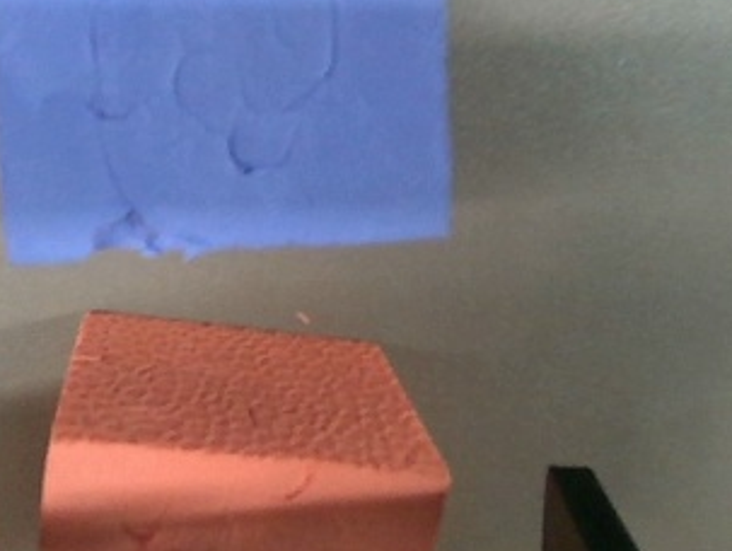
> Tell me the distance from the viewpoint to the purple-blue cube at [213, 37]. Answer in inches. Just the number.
5
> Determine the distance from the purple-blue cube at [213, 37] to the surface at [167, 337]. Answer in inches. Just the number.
3
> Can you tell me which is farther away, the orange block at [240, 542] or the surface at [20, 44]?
orange block at [240, 542]
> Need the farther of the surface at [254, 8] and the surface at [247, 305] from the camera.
surface at [247, 305]
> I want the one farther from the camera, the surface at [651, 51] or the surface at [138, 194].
surface at [651, 51]
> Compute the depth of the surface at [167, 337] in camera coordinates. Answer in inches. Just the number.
7
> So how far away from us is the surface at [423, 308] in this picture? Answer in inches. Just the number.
8
